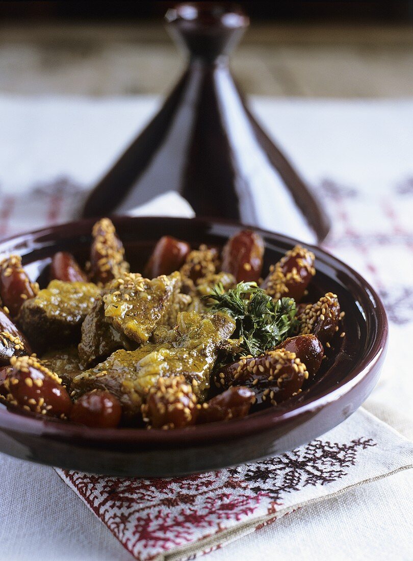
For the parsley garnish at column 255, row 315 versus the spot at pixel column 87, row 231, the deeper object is the spot at pixel column 87, row 231.
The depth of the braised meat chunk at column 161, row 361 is 18.7 in.
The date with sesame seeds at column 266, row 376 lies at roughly 18.6 in from the camera.
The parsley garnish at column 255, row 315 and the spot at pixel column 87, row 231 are 5.3 in apart.
